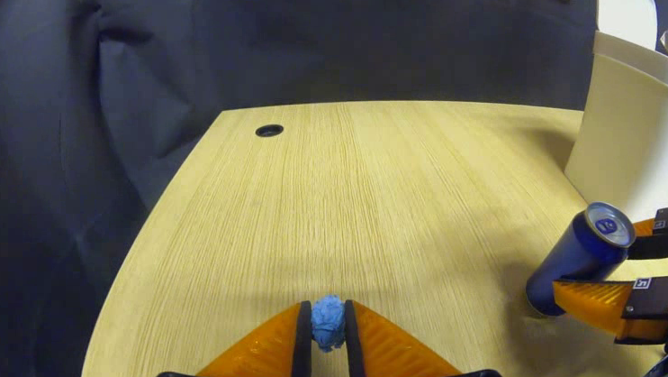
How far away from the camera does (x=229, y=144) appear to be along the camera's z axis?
1.638 feet

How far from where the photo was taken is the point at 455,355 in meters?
0.20

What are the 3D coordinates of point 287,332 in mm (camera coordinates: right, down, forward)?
(-18, 67, 103)

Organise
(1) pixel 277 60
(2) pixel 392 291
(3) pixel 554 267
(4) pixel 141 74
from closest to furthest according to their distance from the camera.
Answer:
1. (3) pixel 554 267
2. (2) pixel 392 291
3. (4) pixel 141 74
4. (1) pixel 277 60

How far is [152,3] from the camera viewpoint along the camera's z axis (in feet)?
1.09

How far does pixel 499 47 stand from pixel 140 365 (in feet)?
2.79

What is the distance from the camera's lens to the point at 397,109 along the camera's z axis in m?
0.59

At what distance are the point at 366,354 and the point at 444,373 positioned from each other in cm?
3.0

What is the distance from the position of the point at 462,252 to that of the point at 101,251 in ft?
2.06

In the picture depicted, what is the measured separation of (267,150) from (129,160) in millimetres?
263

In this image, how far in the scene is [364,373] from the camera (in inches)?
2.95

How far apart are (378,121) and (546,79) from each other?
492 mm

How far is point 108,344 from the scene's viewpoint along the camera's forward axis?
0.20 metres

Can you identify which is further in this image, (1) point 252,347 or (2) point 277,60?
(2) point 277,60

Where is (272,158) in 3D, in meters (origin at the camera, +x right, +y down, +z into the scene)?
(-0.101, -0.056, 0.464)

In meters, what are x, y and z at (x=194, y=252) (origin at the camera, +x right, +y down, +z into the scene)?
(-0.167, 0.089, 0.312)

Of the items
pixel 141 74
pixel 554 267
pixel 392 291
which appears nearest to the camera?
pixel 554 267

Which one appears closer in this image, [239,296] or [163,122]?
[239,296]

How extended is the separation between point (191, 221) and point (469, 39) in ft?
2.12

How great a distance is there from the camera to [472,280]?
265 mm

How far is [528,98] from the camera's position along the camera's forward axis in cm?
59.6

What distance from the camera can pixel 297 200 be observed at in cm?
38.4

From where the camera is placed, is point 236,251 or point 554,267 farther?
point 236,251
